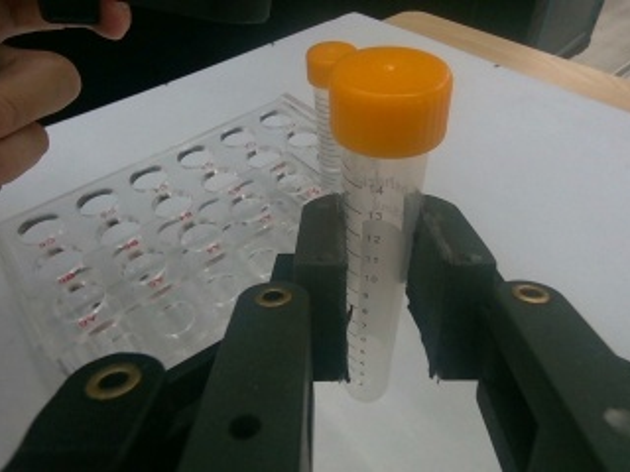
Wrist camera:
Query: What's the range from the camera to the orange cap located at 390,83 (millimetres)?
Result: Somewhere near 64mm.
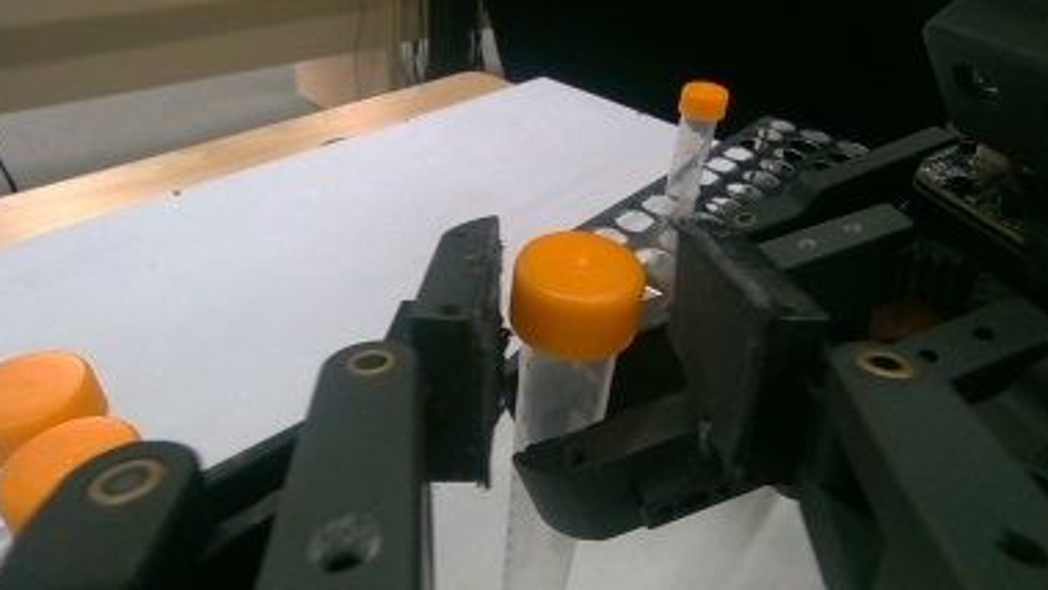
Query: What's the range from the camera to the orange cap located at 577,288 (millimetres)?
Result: Somewhere near 90mm.
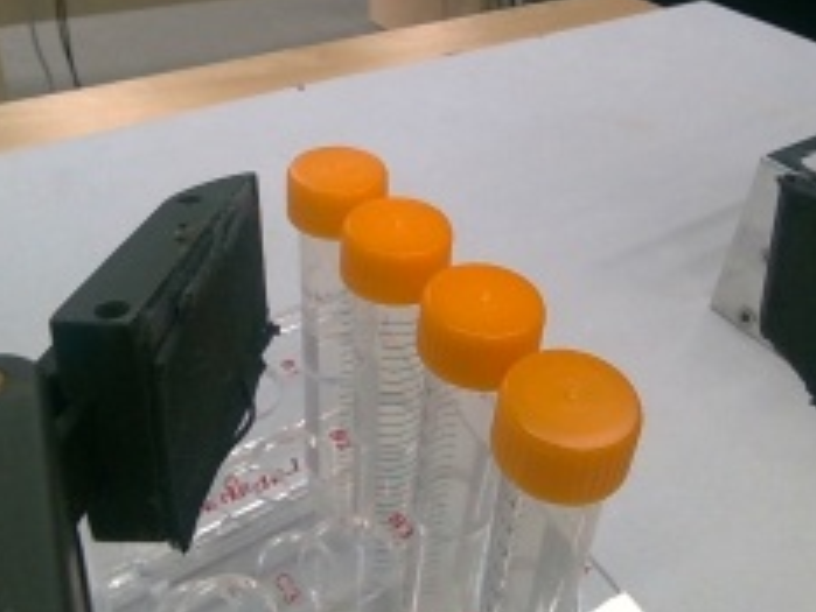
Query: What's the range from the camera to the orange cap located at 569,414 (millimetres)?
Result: Somewhere near 106mm.
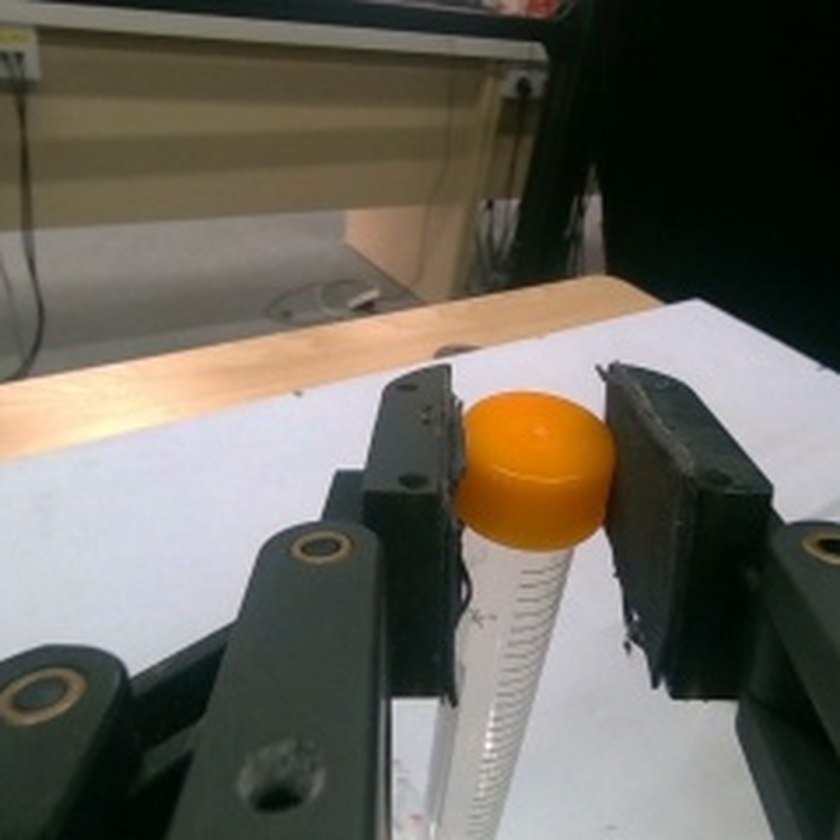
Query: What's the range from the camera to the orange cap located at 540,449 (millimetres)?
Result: Somewhere near 92mm.
